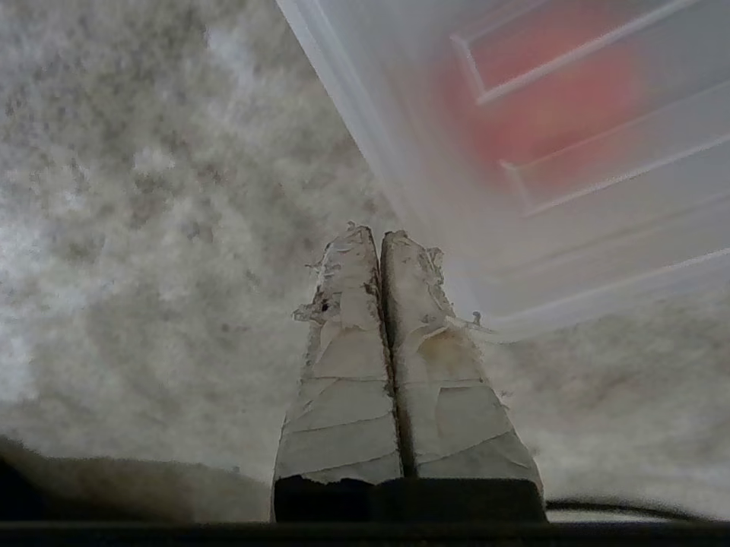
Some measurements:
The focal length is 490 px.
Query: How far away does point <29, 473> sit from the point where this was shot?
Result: About 16.0 inches from the camera.
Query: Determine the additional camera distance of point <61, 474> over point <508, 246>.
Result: Around 7.6 inches, I think.
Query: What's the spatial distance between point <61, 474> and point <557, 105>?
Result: It comes to 18.1 inches.
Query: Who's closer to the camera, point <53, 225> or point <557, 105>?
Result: Closer: point <557, 105>
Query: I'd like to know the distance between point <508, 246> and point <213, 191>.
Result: My estimate is 5.2 inches.
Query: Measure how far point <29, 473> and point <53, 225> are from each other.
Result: Just about 11.5 inches.
